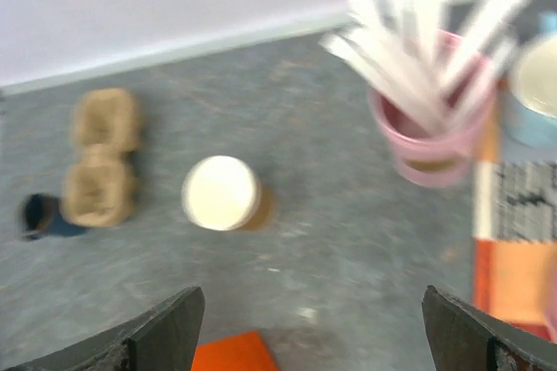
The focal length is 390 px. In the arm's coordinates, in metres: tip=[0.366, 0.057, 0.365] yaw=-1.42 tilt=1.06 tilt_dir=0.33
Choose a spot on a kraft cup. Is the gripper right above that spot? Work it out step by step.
Kraft cup: pixel (225, 196)
Where the gripper would land: (402, 301)
Error right in the image ≈ -0.190 m
Error up in the image ≈ 0.123 m
Image right, in the arm's axes = (cos(yaw), sin(yaw)) = (cos(-1.42), sin(-1.42)) = (0.150, -0.989)
Image up, in the arm's axes = (-sin(yaw), cos(yaw)) = (0.989, 0.150)
Move = error right × image right + error up × image up = -0.190 × (0.150, -0.989) + 0.123 × (0.989, 0.150) = (0.093, 0.206) m
New position = tip + move = (0.366, 0.057) + (0.093, 0.206) = (0.459, 0.263) m
Length of the move = √(0.093² + 0.206²) = 0.226 m
Lined up (within 0.02 m)? 0.226 ≥ 0.02, so no
